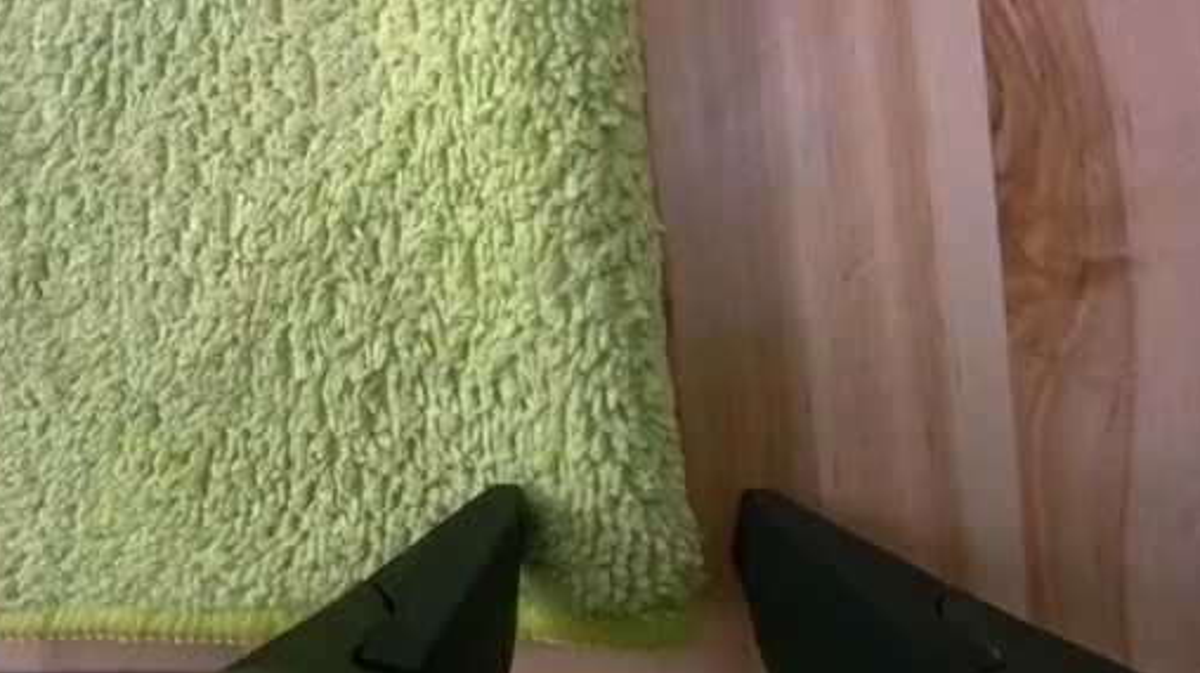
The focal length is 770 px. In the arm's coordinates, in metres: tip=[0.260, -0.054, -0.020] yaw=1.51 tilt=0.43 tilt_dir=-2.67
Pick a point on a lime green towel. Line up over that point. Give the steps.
Lime green towel: pixel (244, 293)
Spot straight below the gripper: (648, 526)
Offset right in the image ≈ -0.063 m
Offset up in the image ≈ 0.035 m
Image right, in the arm's axes = (cos(yaw), sin(yaw)) = (cos(1.51), sin(1.51)) = (0.061, 0.998)
Image up, in the arm's axes = (-sin(yaw), cos(yaw)) = (-0.998, 0.061)
Move = offset right × image right + offset up × image up = -0.063 × (0.061, 0.998) + 0.035 × (-0.998, 0.061) = (-0.039, -0.061) m
Goal = tip + move = (0.260, -0.054) + (-0.039, -0.061) = (0.221, -0.115) m
Length of the move = √((-0.039)² + (-0.061)²) = 0.072 m
Lined up before moving (within 0.02 m)? 0.072 ≥ 0.02, so no
